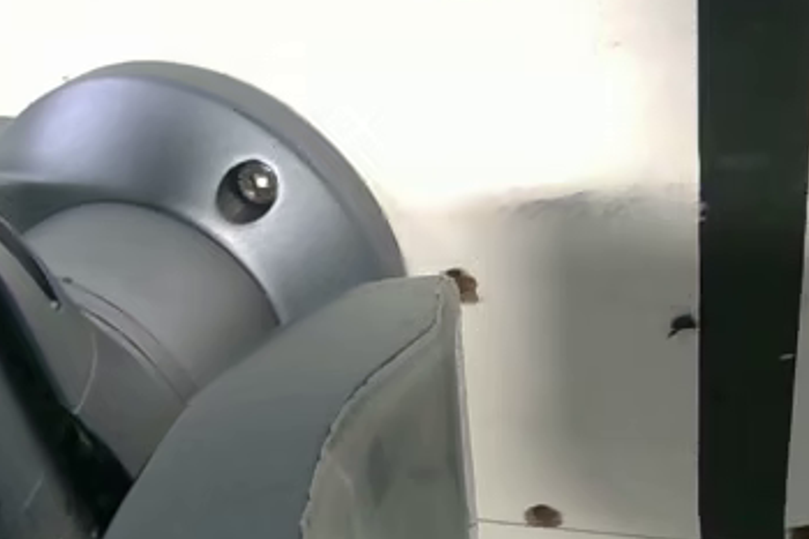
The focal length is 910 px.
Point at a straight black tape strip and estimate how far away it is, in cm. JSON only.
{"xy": [756, 207], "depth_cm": 17.4}
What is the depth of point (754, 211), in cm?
17.4
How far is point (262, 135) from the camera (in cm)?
18.1
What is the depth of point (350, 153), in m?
0.191
